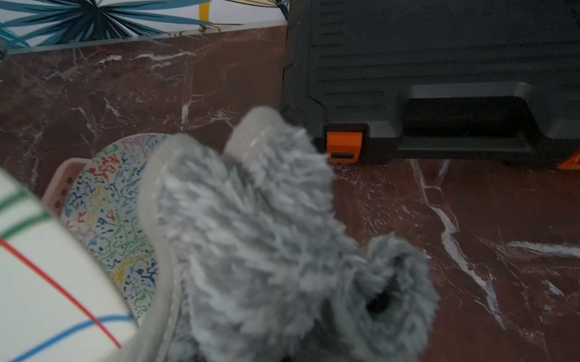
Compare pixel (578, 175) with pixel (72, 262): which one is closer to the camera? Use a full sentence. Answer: When pixel (578, 175) and pixel (72, 262) are compared by distance to the camera, the closer is pixel (72, 262).
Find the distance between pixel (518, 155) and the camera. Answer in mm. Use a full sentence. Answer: As far as I can tell, pixel (518, 155) is 327 mm from the camera.
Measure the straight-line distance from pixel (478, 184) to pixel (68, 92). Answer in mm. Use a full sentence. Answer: The real-world distance between pixel (478, 184) and pixel (68, 92) is approximately 647 mm.
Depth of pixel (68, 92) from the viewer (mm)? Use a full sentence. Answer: The range from the camera to pixel (68, 92) is 484 mm.
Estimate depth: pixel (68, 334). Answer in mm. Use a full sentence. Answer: Pixel (68, 334) is at a depth of 87 mm.
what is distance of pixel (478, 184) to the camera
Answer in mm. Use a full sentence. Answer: Pixel (478, 184) is at a depth of 364 mm.
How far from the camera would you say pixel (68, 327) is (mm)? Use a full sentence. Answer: In camera coordinates, pixel (68, 327) has a depth of 86 mm.
